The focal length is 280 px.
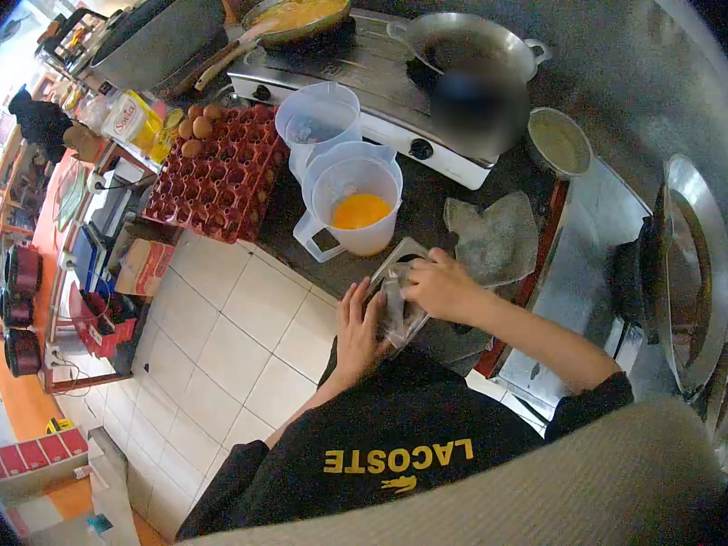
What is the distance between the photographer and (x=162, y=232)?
1308 millimetres

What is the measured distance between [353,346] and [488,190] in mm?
406

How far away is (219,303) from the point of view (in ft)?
4.921

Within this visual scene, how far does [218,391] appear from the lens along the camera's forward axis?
1.384 metres

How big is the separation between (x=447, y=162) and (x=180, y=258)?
1.622 metres

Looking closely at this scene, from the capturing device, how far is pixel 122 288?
1.162 metres

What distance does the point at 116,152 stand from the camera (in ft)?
4.291

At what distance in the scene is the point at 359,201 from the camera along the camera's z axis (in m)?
0.531

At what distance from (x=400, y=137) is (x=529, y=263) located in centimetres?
36.4

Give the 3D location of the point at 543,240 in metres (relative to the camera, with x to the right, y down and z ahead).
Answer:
(0.386, -0.070, 0.510)

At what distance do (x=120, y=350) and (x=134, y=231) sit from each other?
94.0 cm

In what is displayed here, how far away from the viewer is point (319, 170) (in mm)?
382

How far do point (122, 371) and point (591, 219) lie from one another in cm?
278.1

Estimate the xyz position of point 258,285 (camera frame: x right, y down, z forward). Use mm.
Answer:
(-593, 72, 1500)

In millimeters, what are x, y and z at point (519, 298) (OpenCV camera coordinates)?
(319, 51, 510)

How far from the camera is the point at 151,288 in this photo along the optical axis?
1387mm

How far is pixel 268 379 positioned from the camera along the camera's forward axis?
1.412 meters
